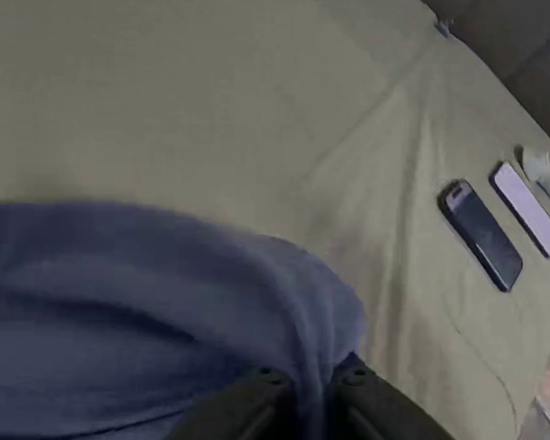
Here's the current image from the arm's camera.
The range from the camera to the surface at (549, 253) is 432 mm.
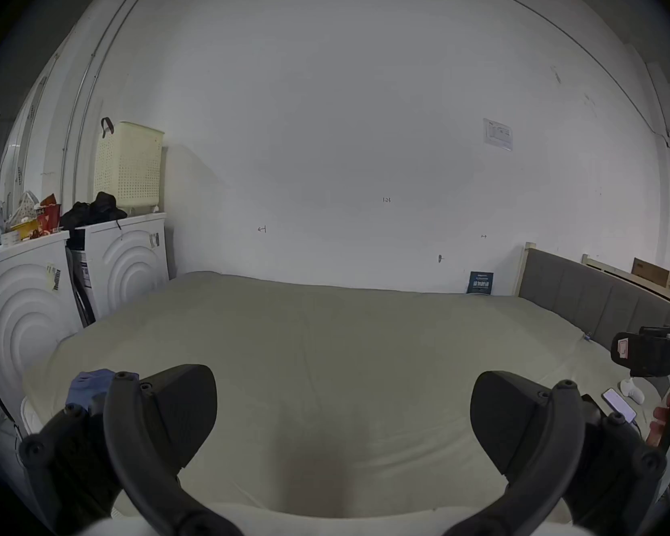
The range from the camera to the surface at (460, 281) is 1206 mm.
